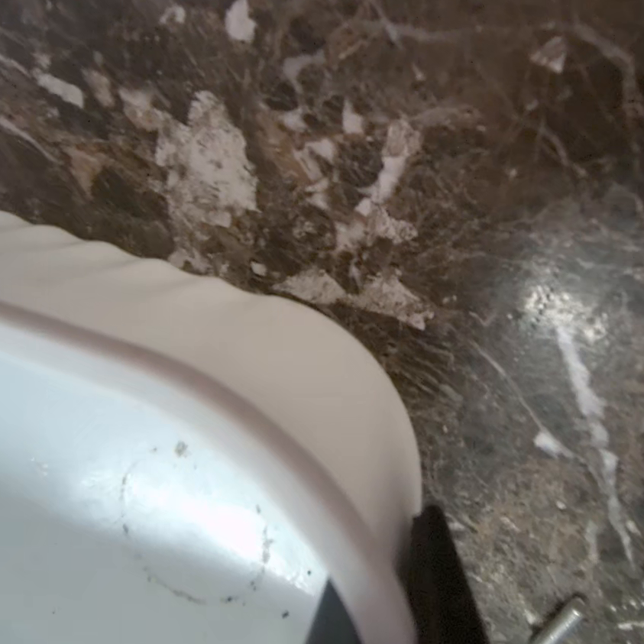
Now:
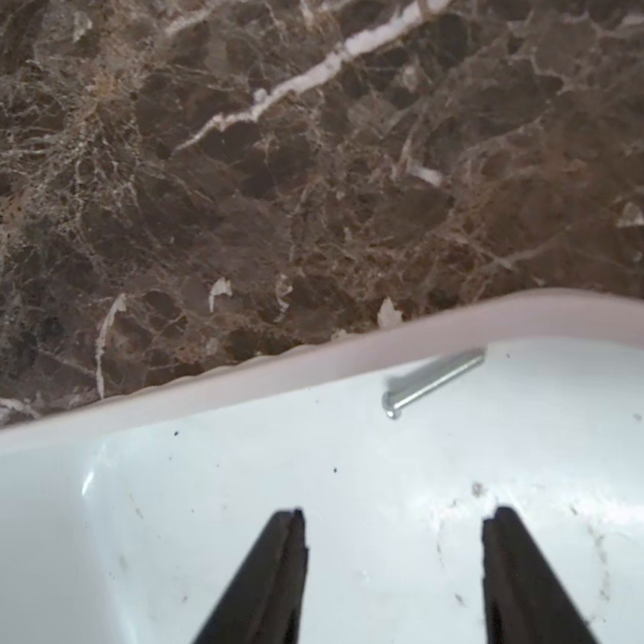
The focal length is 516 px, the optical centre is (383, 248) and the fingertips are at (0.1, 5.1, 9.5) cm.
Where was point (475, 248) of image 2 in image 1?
out of view
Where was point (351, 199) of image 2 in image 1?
out of view
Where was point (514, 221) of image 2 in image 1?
out of view
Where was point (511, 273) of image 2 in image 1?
[392, 48]
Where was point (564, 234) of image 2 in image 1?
[470, 33]
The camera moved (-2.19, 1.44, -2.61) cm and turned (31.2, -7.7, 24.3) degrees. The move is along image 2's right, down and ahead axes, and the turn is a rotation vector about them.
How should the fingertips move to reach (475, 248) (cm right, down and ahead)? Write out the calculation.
Same point in image 1: out of view, so can't triangulate
Depth ≈ 14.5 cm
Right of the camera = (x − centre x) × depth / focal length = (475 − 383) × 14.5 / 516 = 2.6 cm
Down from the camera = (y − centre y) × depth / focal length = (248 − 248) × 14.5 / 516 = 0.0 cm
From the fingertips = (right, down, depth) − fingertips = (2.6, 0.0, 14.5) − (0.1, 5.1, 9.5) = (2.5, -5.1, 5.0) cm
If I closed now, would that point be between the fingertips? no
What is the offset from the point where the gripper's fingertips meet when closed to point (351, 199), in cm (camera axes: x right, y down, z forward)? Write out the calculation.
Same point in image 1: out of view, so can't triangulate
Depth ≈ 15.6 cm
Right of the camera = (x − centre x) × depth / focal length = (351 − 383) × 15.6 / 516 = -1.0 cm
Down from the camera = (y − centre y) × depth / focal length = (199 − 248) × 15.6 / 516 = -1.5 cm
From the fingertips = (right, down, depth) − fingertips = (-1.0, -1.5, 15.6) − (0.1, 5.1, 9.5) = (-1.1, -6.6, 6.1) cm
If I closed now, would that point be between the fingertips? no
